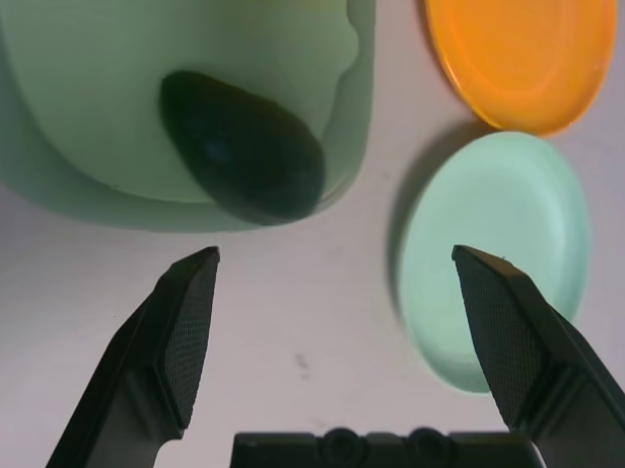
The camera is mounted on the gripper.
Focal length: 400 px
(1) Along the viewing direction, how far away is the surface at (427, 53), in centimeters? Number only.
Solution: 26.6
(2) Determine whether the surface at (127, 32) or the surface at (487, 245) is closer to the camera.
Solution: surface at (127, 32)
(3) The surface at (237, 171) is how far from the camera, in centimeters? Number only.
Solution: 20.6
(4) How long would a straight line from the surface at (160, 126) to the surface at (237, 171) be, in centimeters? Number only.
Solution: 4.6
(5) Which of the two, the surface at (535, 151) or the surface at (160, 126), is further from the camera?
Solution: surface at (535, 151)
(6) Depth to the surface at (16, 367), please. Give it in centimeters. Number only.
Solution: 19.3
